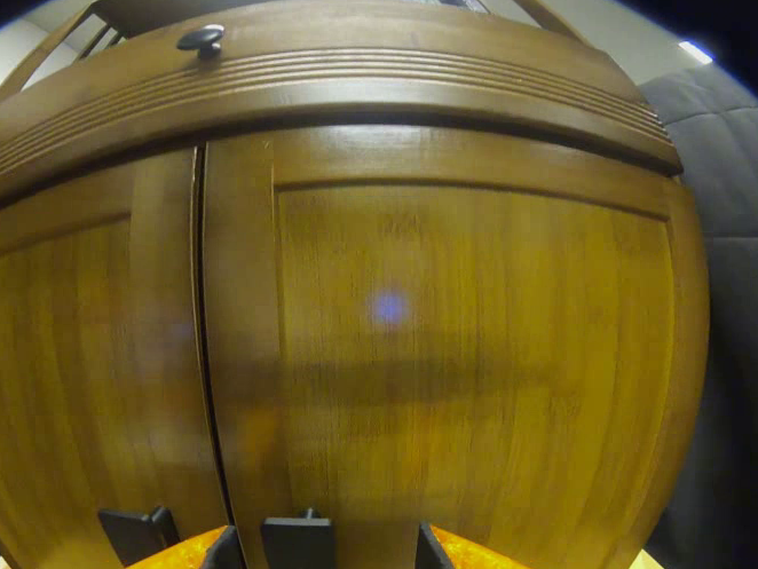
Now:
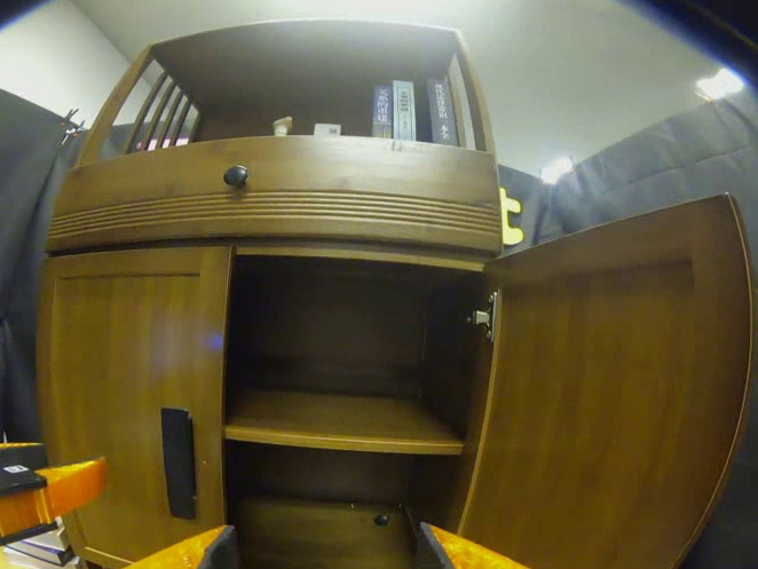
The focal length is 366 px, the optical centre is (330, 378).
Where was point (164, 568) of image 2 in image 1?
on the gripper
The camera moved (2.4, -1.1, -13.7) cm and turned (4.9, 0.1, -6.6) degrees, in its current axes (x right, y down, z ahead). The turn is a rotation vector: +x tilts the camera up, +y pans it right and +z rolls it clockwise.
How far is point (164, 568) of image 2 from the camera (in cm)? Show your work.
In image 1: it moves with the camera, so can't triangulate
Depth by eye ≈ 9.7 cm
